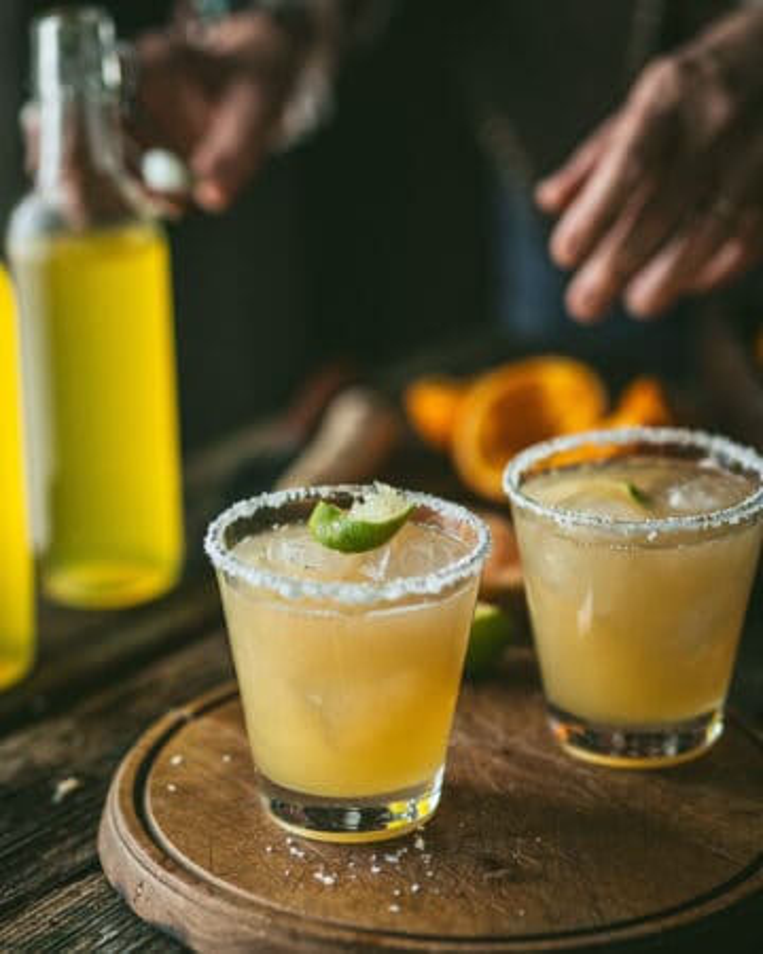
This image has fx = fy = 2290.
What gripper opening do I need for the small glass bottle at x=94, y=338?
A) 21.2 centimeters
B) 5.9 centimeters
C) 11.2 centimeters
-> B
Please, the length of the sliced orange at x=520, y=414?
A) 2.6 centimeters
B) 1.5 centimeters
C) 7.2 centimeters
D) 4.3 centimeters
-> C
Next: overall length of the cocktail glass at x=346, y=656.
A) 49.8 centimeters
B) 4.9 centimeters
C) 10.7 centimeters
D) 23.1 centimeters
-> C
Tell me how long the salted rim glass at x=335, y=590 is, end to end.
A) 8.6 centimeters
B) 73.8 centimeters
C) 17.6 centimeters
D) 36.0 centimeters
-> A
How far does the small glass bottle at x=94, y=338 extend at its longest?
A) 23.7 centimeters
B) 46.9 centimeters
-> A
